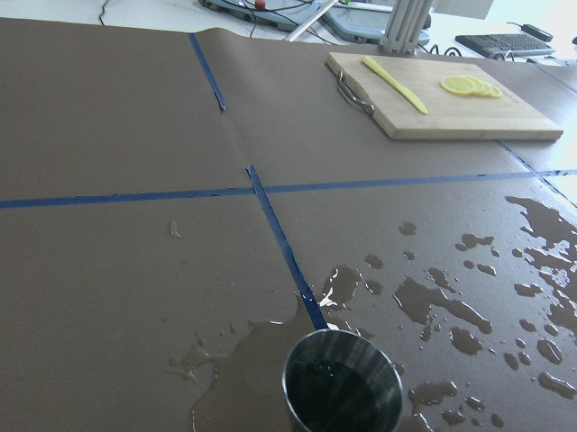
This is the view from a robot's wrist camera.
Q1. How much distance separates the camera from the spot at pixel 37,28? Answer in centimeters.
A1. Approx. 58.6 cm

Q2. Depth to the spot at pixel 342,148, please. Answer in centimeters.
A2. Approx. 51.9 cm

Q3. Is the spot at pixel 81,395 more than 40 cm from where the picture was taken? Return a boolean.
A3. False

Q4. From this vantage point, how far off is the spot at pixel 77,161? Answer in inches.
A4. Approx. 15.7 in

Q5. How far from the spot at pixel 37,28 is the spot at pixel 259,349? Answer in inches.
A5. Approx. 22.5 in

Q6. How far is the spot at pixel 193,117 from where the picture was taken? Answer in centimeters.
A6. Approx. 49.9 cm

